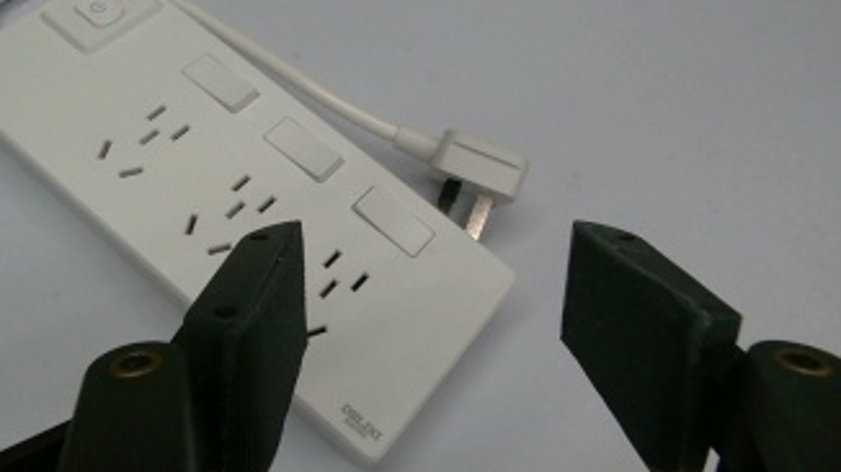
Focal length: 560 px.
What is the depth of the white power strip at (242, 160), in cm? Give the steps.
True size ≈ 8.6 cm
Edges: (153, 271), (293, 98)
Size in pixels = √((293 − 153)² + (271 − 98)²) = 223 px
Depth = focal length × true size ÷ size in pixels = 560 × 8.6 ÷ 223 = 21.6 cm
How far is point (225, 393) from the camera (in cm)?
7.4
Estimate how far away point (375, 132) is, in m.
0.231
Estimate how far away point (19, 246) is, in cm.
20.9
